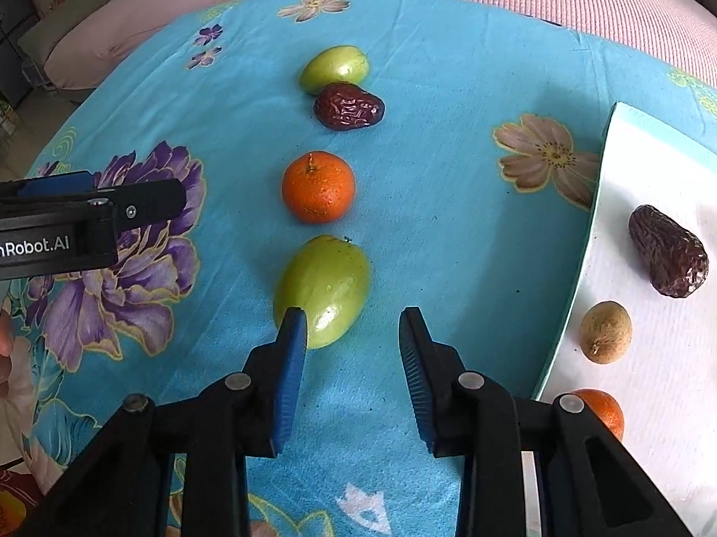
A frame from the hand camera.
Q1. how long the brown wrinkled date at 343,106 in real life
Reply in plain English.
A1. Tip to tip, the brown wrinkled date at 343,106 measures about 44mm.

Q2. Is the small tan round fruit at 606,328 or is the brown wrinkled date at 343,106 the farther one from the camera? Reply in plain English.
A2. Ranking the small tan round fruit at 606,328 and the brown wrinkled date at 343,106 by depth, the farther comes out as the brown wrinkled date.

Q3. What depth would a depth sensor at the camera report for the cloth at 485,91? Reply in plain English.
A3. The cloth at 485,91 sits 218mm from the camera.

